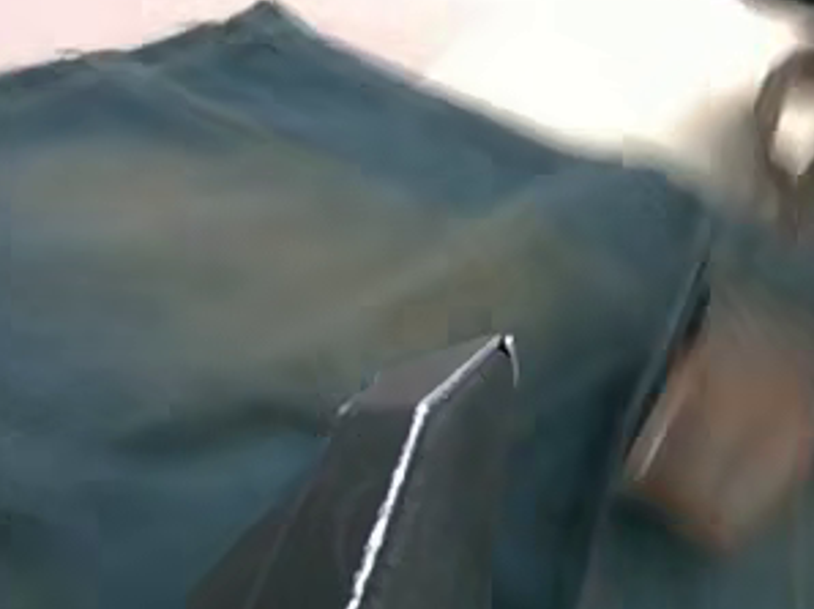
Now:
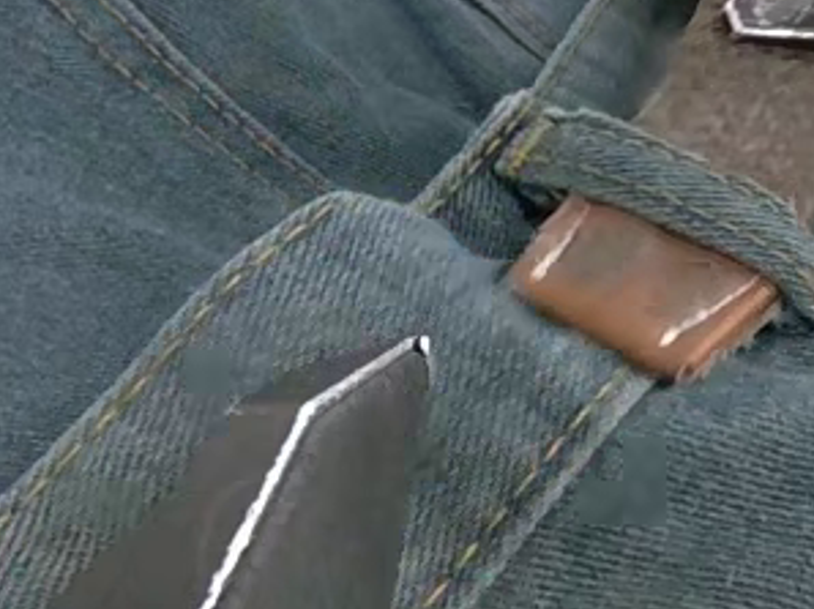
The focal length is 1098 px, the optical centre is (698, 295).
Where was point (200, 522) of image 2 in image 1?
on the gripper
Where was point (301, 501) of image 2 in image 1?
on the gripper
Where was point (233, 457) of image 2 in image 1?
on the gripper
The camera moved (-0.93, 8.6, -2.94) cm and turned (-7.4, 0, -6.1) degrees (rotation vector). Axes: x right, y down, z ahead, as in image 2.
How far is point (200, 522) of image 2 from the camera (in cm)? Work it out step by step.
Same point in image 1: it moves with the camera, so can't triangulate
Estimated depth ≈ 6.8 cm
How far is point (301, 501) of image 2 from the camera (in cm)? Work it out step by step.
Same point in image 1: it moves with the camera, so can't triangulate
Estimated depth ≈ 7.1 cm
